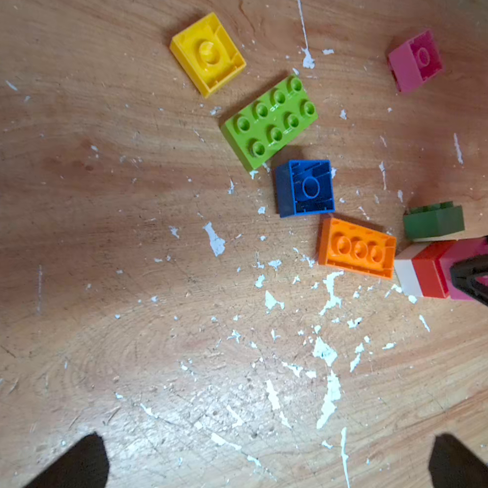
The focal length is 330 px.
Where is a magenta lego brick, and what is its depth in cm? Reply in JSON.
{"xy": [416, 65], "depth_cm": 25.3}
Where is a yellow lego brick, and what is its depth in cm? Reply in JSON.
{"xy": [203, 48], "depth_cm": 19.4}
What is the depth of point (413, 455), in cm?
28.4
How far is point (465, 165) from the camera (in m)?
0.319
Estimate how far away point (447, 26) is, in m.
0.307
